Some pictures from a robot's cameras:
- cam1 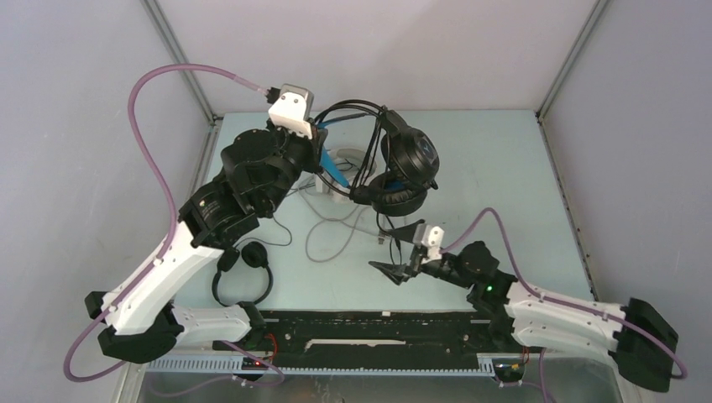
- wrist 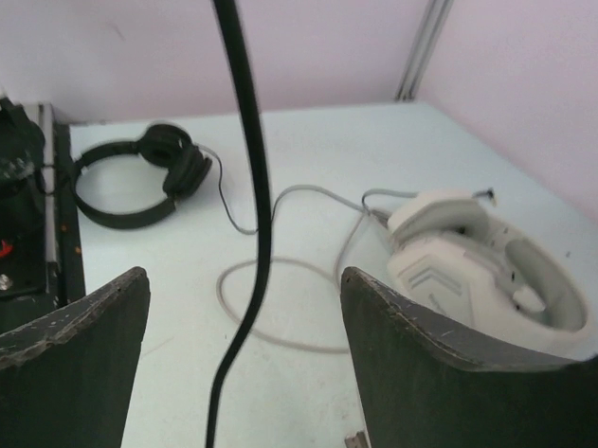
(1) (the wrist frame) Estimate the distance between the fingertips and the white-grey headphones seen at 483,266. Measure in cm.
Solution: 30cm
